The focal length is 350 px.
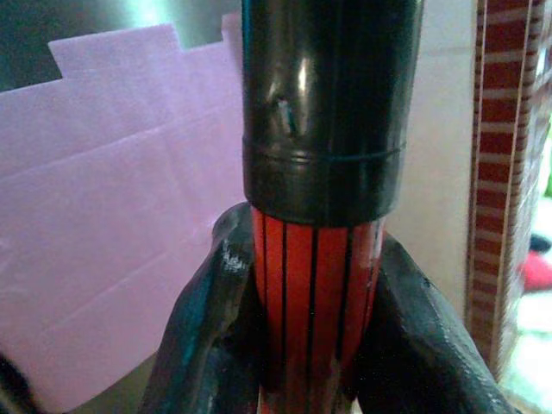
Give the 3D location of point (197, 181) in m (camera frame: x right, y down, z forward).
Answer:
(-0.121, -0.032, 0.514)

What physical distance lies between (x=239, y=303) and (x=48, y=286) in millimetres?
445

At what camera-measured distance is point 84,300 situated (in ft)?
1.423

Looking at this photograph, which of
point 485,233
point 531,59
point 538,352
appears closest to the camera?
point 531,59

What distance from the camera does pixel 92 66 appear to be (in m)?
0.396

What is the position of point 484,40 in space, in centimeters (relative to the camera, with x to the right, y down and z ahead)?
(28.3, -22.4, 47.8)

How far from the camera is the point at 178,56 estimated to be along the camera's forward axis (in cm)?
46.4

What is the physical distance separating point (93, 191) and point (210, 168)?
16.6 centimetres

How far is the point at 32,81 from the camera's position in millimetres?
362

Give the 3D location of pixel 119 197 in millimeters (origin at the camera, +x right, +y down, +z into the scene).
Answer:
(-205, -7, 441)

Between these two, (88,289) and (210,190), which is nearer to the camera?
(88,289)

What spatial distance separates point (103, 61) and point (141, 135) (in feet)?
0.308

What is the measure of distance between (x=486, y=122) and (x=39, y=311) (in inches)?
25.85

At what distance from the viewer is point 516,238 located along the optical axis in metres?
0.593

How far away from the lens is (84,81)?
1.291ft

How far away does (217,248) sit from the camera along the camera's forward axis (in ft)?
0.218

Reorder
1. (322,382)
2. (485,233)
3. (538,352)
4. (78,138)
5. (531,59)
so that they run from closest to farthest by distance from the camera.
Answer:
(322,382) < (78,138) < (531,59) < (485,233) < (538,352)

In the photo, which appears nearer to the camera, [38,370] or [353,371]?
[353,371]

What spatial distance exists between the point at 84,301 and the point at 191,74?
0.330 metres

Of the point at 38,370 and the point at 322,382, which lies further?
the point at 38,370

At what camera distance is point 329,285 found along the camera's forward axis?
5.5cm

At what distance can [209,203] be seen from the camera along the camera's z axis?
53.3 cm

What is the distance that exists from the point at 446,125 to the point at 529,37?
163 mm
